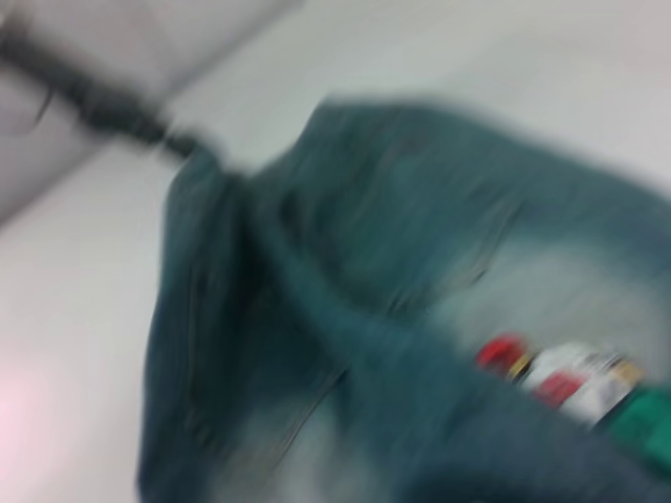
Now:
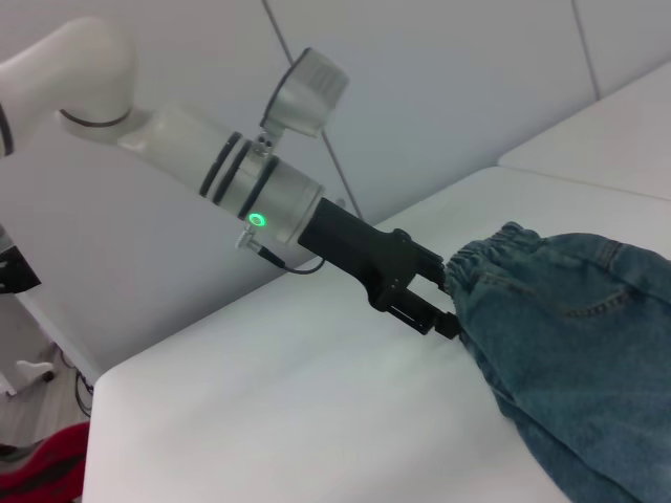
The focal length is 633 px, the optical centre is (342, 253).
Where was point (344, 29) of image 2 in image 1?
out of view
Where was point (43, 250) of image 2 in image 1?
out of view
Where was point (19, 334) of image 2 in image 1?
out of view
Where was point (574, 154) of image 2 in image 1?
[357, 22]
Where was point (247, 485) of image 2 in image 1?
[80, 379]
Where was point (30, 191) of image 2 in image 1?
out of view
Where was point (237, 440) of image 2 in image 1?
[66, 342]
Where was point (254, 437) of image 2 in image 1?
[81, 336]
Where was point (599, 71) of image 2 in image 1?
out of view
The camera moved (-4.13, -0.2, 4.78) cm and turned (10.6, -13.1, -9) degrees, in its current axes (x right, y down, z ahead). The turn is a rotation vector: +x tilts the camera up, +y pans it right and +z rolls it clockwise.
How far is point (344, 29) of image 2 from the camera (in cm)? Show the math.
Same point in image 1: out of view, so can't triangulate
Estimated depth ≈ 78.7 cm
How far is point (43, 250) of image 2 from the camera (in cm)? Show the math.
Same point in image 1: out of view, so can't triangulate
Estimated depth ≈ 77.6 cm
